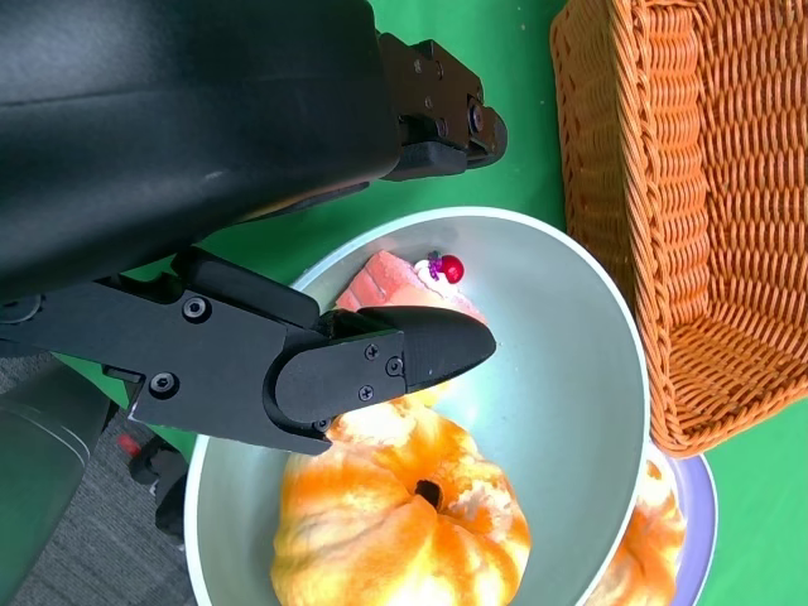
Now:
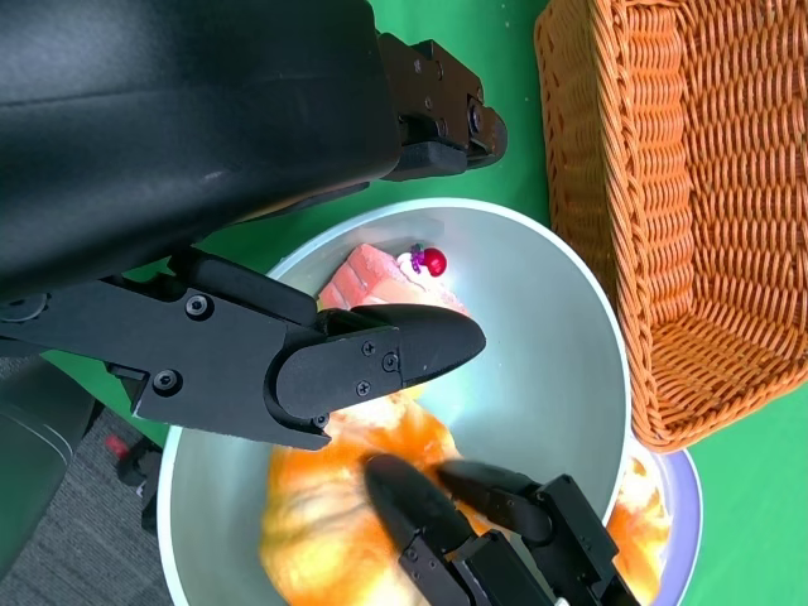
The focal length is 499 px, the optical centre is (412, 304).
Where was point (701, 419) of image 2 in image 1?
[718, 424]
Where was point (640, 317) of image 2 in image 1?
[659, 322]
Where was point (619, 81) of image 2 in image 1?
[638, 86]
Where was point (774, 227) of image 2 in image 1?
[792, 229]
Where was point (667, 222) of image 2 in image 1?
[683, 224]
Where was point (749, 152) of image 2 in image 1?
[767, 153]
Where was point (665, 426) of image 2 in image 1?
[683, 430]
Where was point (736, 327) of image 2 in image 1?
[753, 330]
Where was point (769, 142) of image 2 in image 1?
[787, 143]
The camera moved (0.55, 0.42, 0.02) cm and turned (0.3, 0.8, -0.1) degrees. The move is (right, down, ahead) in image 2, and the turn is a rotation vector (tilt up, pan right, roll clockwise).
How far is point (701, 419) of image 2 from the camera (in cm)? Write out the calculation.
In image 1: (718, 424)
Lens distortion: small
Without the rotation = (718, 424) rotated by (-0.3, -0.8, 0.1) degrees = (709, 426)
Disparity in x = 709 - 701 = 8 px, too small to triangulate
Estimated depth ≈ 29.2 cm
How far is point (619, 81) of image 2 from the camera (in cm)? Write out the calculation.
In image 1: (638, 86)
Lens distortion: small
Without the rotation = (638, 86) rotated by (-0.3, -0.8, 0.1) degrees = (630, 91)
Disparity in x = 630 - 619 = 11 px
Pixels from centre = 630 - 412 = 218 px
Depth = (focal length · move right - pixels from centre · move ahead) / disparity = (499 · 0.55 - 218 · 0.02) / 11 = (274.45 - 4.36) / 11 = 270.09 / 11 = 24.6 cm
